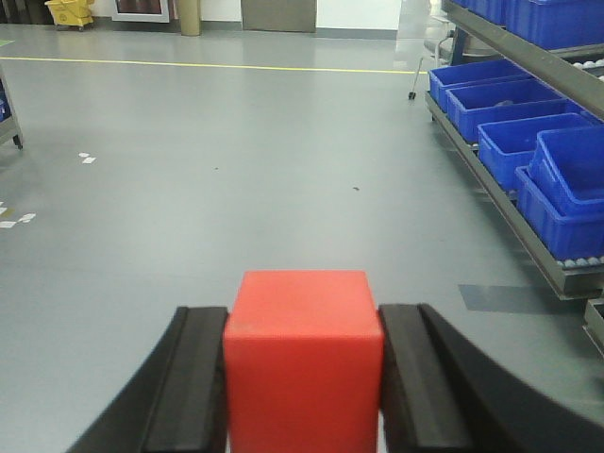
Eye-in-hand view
Camera distance of the red block located at x=305, y=367? Answer: approximately 10 centimeters
How far apart are the red block located at x=305, y=367 and the shelf located at x=492, y=188 in real space, point to point? Answer: approximately 190 centimeters
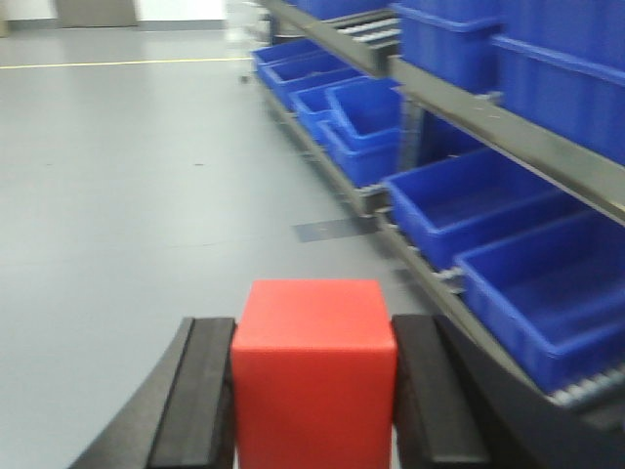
Camera distance of the surface at x=578, y=381? Answer: approximately 102 centimeters
How far apart are the red block located at x=314, y=365 and the surface at x=112, y=214 in real space, point to point? Answer: approximately 215 centimeters
